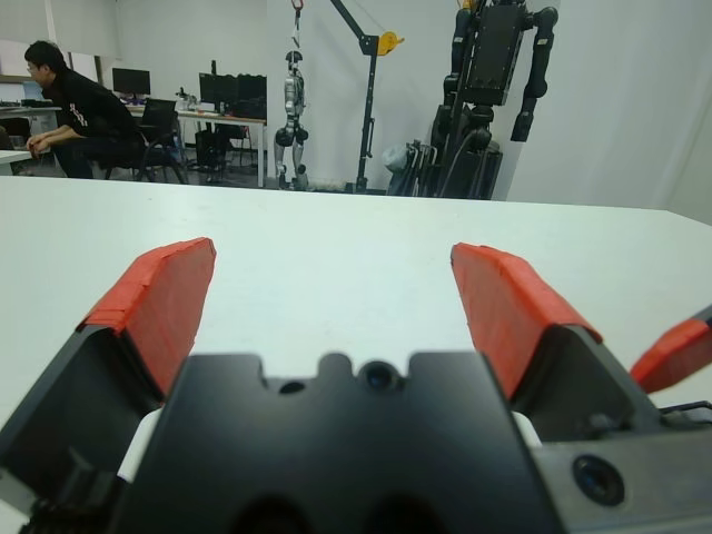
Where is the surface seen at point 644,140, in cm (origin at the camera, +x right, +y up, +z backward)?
(285.8, 128.4, -301.4)

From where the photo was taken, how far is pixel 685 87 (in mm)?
2792

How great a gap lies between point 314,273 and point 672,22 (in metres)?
4.25

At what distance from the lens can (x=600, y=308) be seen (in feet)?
1.18

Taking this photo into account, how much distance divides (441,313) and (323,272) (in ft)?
0.45

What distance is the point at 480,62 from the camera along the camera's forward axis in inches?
96.10

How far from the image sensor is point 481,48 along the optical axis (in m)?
2.40

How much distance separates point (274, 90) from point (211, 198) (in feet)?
12.01

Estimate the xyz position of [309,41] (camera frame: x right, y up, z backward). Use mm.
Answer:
(-268, 2557, -3583)

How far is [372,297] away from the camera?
0.34 meters

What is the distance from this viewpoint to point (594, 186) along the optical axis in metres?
3.24

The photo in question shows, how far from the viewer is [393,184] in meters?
4.24

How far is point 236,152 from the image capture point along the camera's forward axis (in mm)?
4414

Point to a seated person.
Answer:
[67, 106]

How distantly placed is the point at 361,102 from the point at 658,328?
408.1cm

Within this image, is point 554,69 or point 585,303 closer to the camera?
point 585,303

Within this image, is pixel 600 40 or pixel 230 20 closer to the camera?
pixel 600 40
